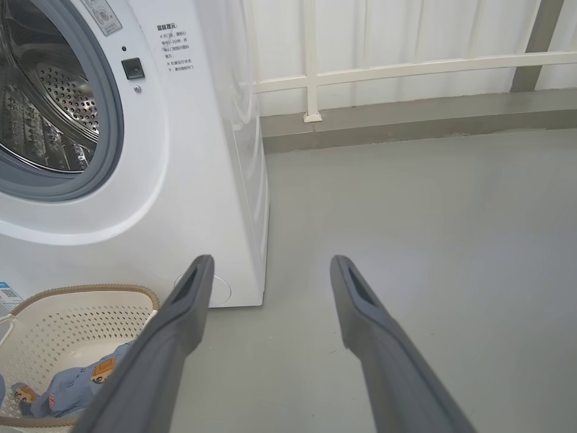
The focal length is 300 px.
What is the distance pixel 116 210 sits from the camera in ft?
1.428

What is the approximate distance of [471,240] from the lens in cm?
68.2

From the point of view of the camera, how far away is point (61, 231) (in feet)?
1.498

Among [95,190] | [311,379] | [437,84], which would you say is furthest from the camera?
[437,84]

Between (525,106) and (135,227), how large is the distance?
1324 millimetres

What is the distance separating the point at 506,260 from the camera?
62.8 centimetres

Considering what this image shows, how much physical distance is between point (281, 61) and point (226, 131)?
833mm

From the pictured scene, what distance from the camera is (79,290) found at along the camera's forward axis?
487 millimetres

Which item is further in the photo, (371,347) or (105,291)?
(105,291)

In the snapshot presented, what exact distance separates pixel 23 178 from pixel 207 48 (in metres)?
0.362

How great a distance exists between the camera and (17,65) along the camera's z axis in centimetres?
50.3

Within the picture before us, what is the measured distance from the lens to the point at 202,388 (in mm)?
468

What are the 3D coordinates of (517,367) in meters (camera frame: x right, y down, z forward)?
(0.341, 0.225, 0.461)

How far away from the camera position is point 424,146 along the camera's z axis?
105.7cm

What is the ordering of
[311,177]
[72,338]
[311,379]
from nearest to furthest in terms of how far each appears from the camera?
1. [311,379]
2. [72,338]
3. [311,177]

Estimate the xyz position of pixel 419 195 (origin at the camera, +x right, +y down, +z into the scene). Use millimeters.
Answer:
(352, -58, 834)

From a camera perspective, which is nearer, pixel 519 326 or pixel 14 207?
pixel 14 207

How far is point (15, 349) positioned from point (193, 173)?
0.431 metres

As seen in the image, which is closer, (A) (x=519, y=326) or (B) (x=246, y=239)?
(B) (x=246, y=239)

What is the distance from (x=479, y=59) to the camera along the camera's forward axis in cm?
103.8

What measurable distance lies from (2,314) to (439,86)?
156.9 cm

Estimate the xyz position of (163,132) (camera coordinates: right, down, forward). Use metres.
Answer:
(-0.156, -0.106, 0.359)

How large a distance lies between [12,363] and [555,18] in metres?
1.683
